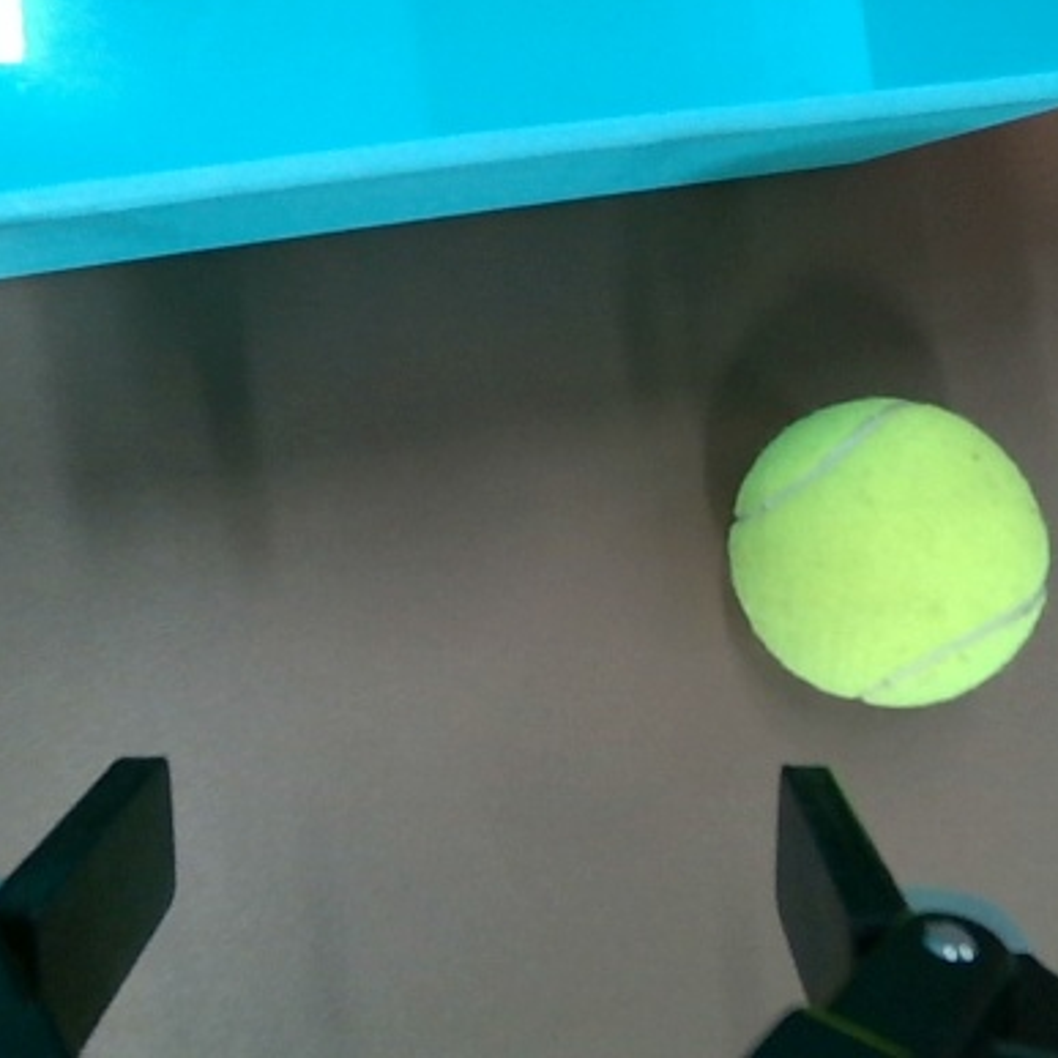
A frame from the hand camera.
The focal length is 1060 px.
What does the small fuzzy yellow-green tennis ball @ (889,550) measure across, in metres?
Maybe 0.066 m.
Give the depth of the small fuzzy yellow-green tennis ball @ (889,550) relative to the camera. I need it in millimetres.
About 211 mm from the camera.
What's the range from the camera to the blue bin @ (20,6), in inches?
Around 8.8 in.
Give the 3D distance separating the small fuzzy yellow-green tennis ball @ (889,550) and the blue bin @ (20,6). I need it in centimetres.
Just about 21.4 cm.
